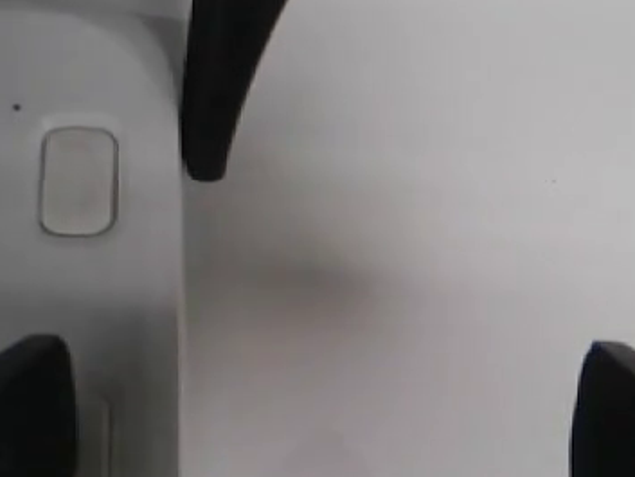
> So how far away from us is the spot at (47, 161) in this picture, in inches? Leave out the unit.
5.6
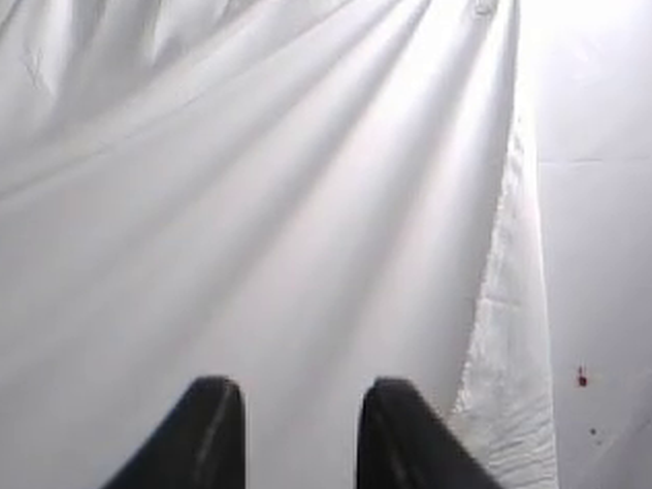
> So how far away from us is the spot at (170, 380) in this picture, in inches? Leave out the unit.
49.4
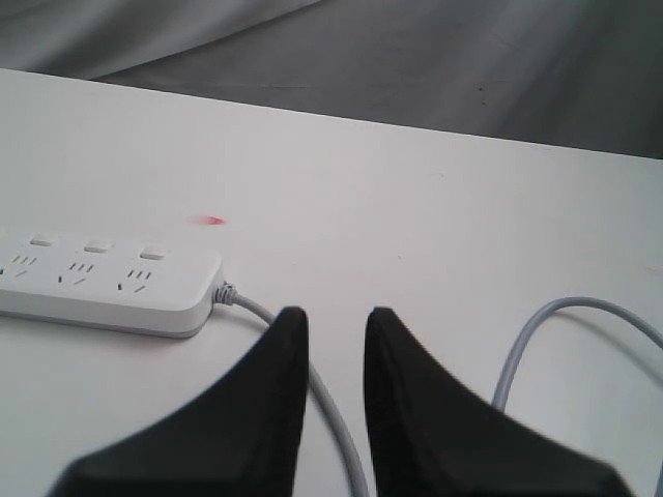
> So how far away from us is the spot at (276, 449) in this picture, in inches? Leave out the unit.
2.6
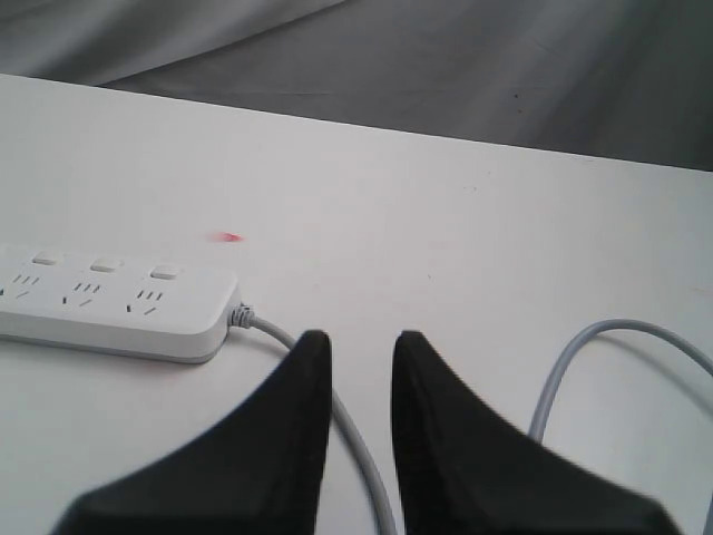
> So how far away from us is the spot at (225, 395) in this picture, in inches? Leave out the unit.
13.2
